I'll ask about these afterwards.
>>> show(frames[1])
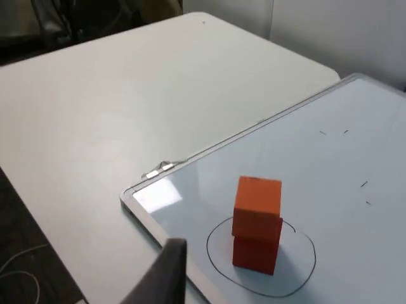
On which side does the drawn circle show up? right
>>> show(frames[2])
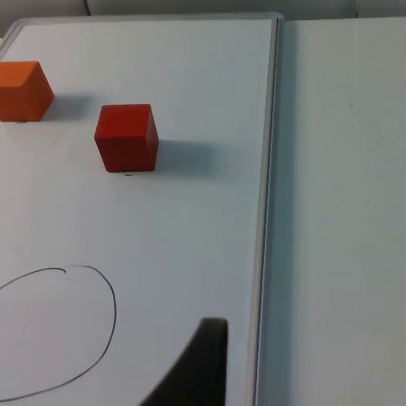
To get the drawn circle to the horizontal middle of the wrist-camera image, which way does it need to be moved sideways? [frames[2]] right
